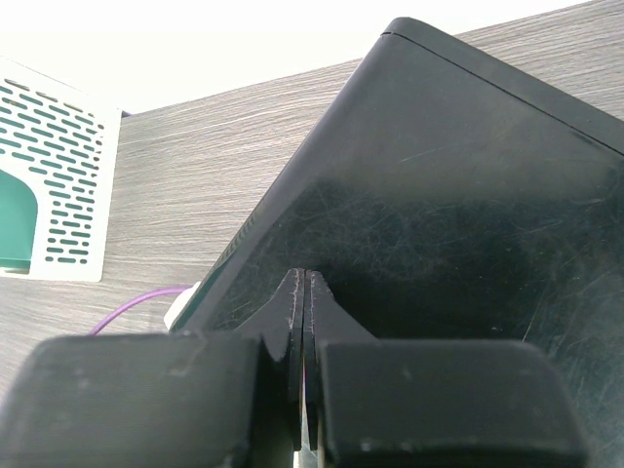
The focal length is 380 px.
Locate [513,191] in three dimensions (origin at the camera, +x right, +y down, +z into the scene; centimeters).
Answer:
(6.2, -1.3, 11.7)

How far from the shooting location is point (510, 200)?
0.117 meters

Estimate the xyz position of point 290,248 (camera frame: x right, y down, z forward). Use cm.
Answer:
(-1.0, 0.6, 15.6)

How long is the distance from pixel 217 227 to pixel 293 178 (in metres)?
0.286

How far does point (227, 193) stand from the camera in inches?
16.86

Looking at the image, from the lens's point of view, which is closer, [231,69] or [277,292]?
[277,292]

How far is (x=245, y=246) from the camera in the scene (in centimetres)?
16.8

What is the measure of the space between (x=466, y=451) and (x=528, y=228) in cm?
10.1

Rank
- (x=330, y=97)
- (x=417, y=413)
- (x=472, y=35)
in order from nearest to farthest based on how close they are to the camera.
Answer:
(x=417, y=413), (x=472, y=35), (x=330, y=97)

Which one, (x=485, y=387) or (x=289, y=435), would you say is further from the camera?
(x=289, y=435)

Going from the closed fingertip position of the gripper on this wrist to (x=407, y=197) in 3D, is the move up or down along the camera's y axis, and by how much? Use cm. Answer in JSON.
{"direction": "up", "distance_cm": 3.1}

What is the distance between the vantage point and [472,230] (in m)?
0.121

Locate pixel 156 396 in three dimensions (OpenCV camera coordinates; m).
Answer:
(-0.013, 0.014, 0.032)

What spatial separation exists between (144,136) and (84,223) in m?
0.142

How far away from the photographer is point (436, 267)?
126 mm

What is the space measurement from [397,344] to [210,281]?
153 mm

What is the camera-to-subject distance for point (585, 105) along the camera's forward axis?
11.1cm

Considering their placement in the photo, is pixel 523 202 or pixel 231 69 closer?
pixel 523 202

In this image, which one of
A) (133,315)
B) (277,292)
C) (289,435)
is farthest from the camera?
(133,315)

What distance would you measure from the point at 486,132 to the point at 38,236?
1.724ft

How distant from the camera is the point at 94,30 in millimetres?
383

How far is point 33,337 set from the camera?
1.922 ft

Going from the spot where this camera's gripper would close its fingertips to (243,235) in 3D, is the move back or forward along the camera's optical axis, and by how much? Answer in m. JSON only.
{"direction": "forward", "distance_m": 0.022}

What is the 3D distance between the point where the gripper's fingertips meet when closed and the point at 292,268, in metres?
0.009

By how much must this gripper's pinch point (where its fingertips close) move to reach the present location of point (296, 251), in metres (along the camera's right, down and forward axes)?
(-0.004, -0.011, 0.005)

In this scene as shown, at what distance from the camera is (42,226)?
0.470 m

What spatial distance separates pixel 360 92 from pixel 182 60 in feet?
1.145
